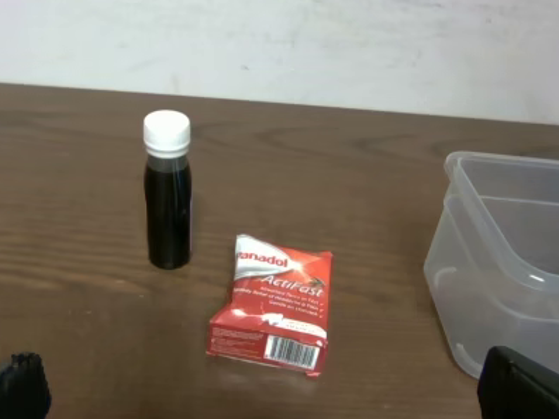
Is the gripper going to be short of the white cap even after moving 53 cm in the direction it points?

No.

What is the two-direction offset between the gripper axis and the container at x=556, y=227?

Right: 23.6 cm, then down: 9.2 cm.

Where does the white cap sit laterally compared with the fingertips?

Left: 5.3 cm.

